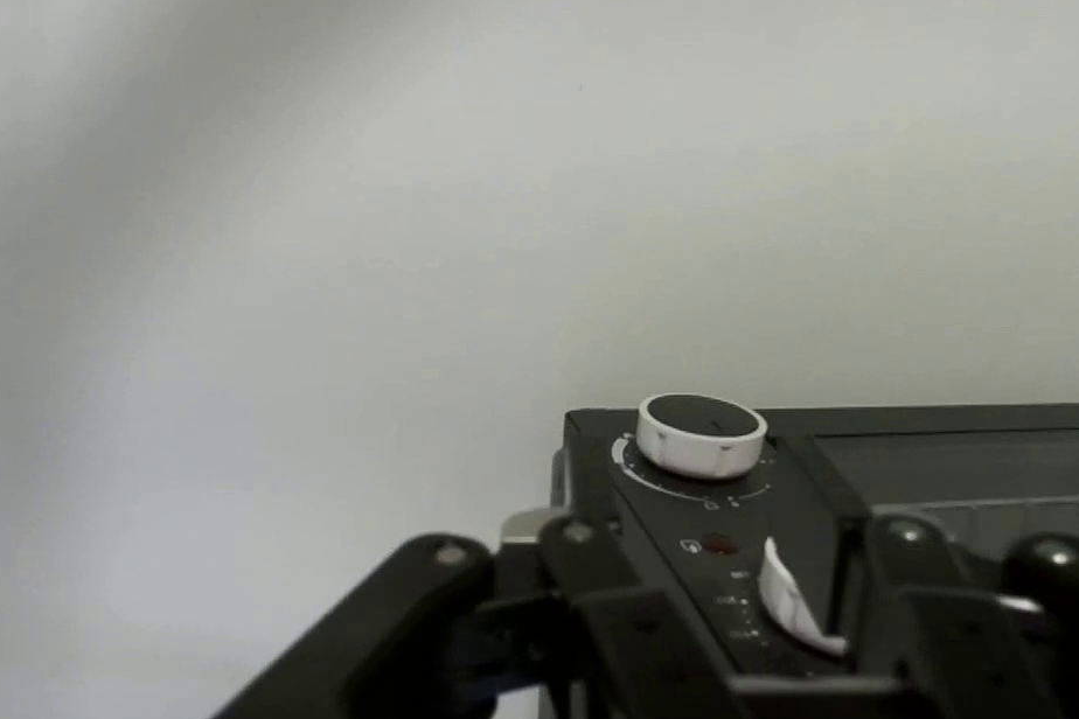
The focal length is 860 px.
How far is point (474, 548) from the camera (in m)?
0.122
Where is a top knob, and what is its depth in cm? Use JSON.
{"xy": [702, 432], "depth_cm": 26.4}
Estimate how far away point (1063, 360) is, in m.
0.390
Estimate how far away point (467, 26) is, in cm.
29.7
